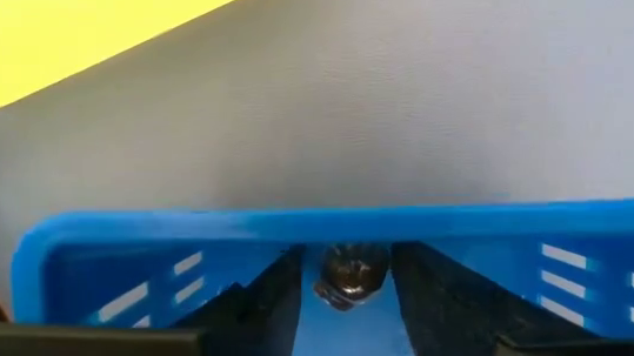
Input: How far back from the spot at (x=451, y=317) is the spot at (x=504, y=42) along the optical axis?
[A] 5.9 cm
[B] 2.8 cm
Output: B
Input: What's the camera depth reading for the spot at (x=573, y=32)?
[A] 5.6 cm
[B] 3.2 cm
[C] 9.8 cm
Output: C
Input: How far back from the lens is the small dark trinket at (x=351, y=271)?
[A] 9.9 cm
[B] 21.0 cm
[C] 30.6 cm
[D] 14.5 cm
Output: A
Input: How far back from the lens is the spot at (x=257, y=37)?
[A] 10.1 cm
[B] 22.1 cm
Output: A
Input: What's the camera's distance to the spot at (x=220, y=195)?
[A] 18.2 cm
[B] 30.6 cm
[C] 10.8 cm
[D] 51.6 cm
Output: C
